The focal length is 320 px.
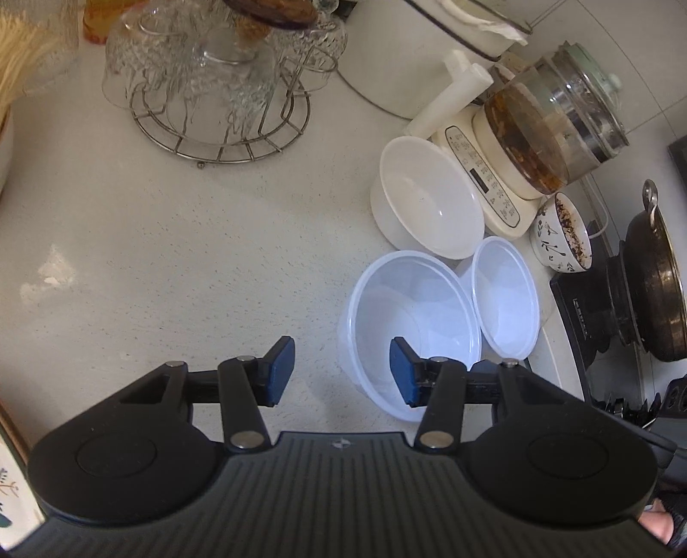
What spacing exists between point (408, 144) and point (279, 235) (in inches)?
5.61

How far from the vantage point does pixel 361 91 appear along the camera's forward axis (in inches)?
12.84

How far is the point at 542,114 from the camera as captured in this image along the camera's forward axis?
0.909 ft

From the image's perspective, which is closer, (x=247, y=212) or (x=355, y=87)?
(x=247, y=212)

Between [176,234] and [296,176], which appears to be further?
[296,176]

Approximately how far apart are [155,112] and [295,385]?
0.236 m

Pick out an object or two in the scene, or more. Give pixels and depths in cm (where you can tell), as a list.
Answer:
- electric glass kettle (548, 125)
- white opaque bowl (430, 196): 31.4 cm
- translucent plastic bowl (411, 317): 26.5 cm
- dark pan (653, 275)
- dirty patterned bowl (562, 231): 34.7 cm
- speckled counter (171, 257): 19.3 cm

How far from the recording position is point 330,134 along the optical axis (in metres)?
0.292

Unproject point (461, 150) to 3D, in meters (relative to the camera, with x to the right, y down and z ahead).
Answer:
(0.135, -0.136, 0.331)

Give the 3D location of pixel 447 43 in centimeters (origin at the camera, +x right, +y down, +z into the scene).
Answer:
(10.0, -21.6, 24.0)

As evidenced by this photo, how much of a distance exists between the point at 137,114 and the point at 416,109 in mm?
292

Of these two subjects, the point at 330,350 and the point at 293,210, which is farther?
the point at 293,210

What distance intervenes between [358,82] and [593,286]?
555 mm

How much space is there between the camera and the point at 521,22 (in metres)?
0.223

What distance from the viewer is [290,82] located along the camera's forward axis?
0.281 metres

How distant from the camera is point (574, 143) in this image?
269mm

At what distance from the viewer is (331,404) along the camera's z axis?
8.39 inches

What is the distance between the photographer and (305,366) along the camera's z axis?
21.4 cm
